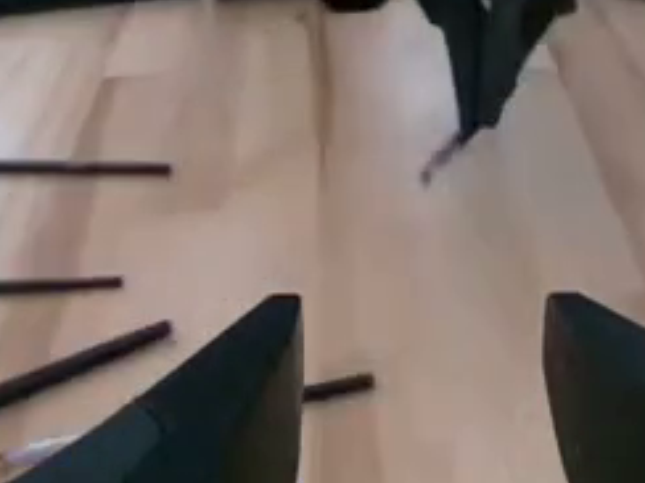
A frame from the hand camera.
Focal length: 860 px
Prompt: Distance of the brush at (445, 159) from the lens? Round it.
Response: Its depth is about 17 inches.

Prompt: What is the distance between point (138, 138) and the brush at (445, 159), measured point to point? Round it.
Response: Around 7 inches, point to point.

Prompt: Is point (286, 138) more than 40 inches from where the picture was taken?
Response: no

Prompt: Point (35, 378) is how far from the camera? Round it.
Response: Maybe 14 inches.

